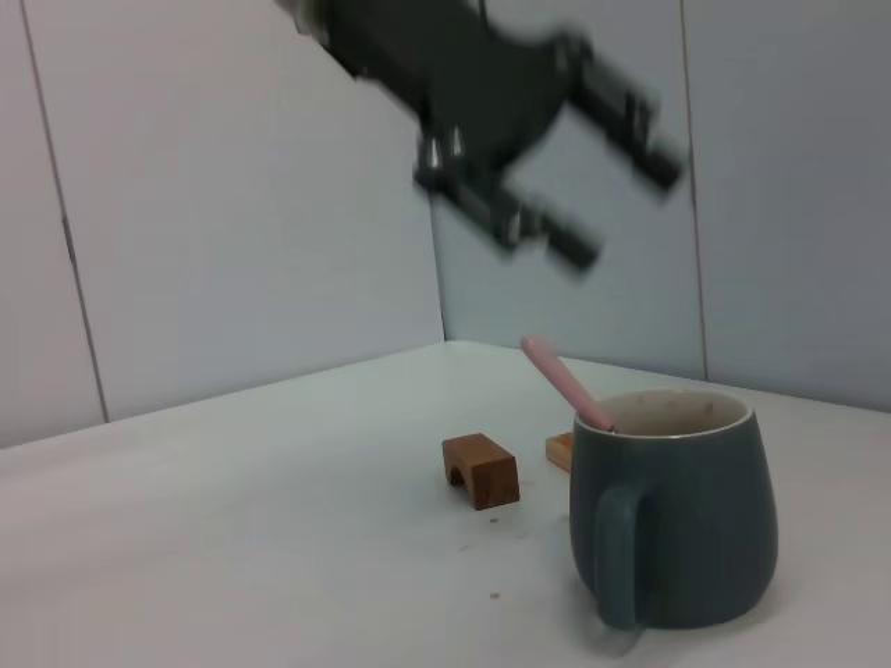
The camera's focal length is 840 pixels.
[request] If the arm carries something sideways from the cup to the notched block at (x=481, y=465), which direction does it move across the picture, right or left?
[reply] left
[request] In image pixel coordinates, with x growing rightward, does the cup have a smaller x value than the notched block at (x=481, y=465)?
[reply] no
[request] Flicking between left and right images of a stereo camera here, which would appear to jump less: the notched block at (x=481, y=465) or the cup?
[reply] the notched block
